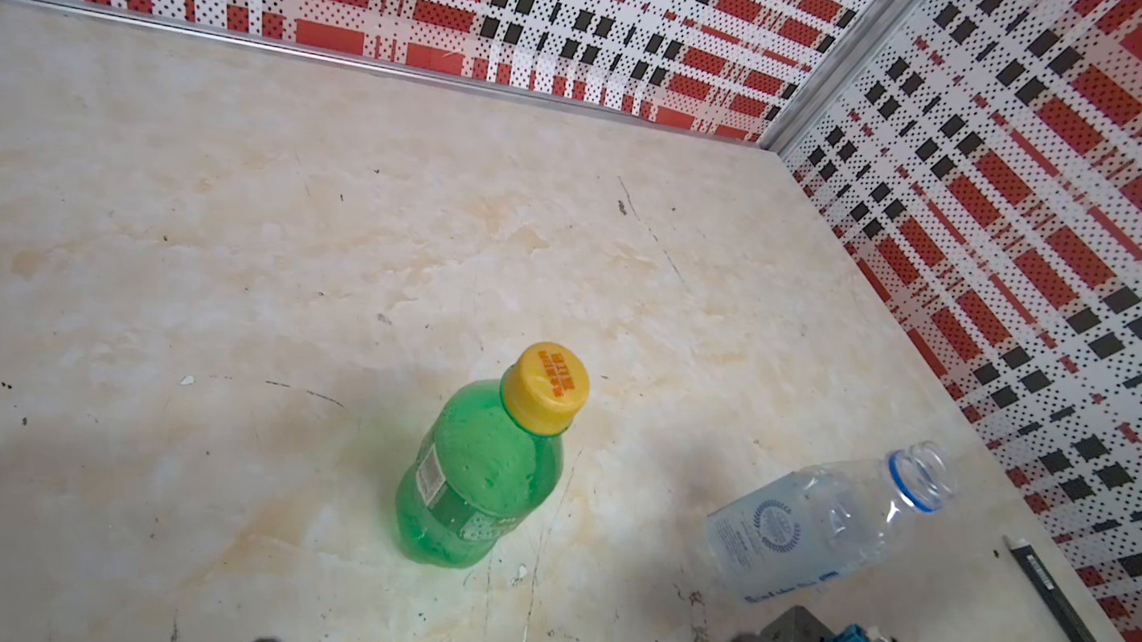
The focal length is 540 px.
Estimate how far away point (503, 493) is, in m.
0.226
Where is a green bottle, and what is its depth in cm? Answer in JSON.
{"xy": [480, 480], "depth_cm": 22.4}
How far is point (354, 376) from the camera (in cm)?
35.1
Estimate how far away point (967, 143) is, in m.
0.655
